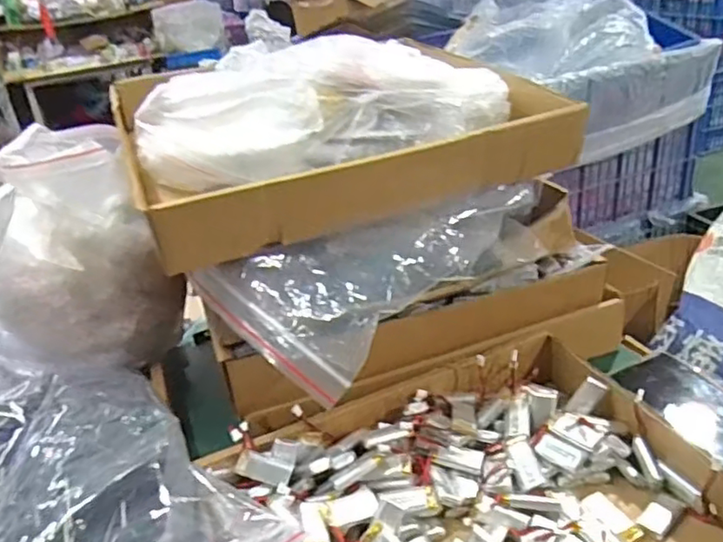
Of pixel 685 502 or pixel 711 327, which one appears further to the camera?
pixel 711 327

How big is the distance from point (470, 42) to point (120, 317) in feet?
3.891

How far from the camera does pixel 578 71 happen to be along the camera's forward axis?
1.379 metres

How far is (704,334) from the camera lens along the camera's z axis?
3.571 ft

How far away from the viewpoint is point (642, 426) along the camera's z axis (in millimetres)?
482

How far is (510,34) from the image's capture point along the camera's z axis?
1.483m

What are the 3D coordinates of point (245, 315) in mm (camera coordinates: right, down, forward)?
(-87, 33, 455)

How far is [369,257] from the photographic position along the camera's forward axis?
19.75 inches

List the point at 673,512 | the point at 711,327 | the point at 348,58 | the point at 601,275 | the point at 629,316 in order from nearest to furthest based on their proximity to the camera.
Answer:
the point at 673,512
the point at 348,58
the point at 601,275
the point at 711,327
the point at 629,316

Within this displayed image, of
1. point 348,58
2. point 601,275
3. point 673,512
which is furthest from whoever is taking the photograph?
point 601,275

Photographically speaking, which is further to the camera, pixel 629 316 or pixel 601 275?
pixel 629 316

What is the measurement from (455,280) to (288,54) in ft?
0.765

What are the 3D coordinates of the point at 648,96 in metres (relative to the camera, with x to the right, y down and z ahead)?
(0.682, -0.413, 1.446)

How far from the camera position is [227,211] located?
447 millimetres

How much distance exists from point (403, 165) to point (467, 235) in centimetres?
8.8

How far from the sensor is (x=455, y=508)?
1.510 feet

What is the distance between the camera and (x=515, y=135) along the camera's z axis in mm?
508

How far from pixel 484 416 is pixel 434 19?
6.839 feet

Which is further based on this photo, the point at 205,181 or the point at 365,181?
the point at 205,181

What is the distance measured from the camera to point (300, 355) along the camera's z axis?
430 millimetres

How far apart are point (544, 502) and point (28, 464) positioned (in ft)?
1.189

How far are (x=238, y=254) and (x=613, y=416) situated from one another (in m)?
0.335

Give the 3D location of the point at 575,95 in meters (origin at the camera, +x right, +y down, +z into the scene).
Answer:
(0.476, -0.391, 1.354)
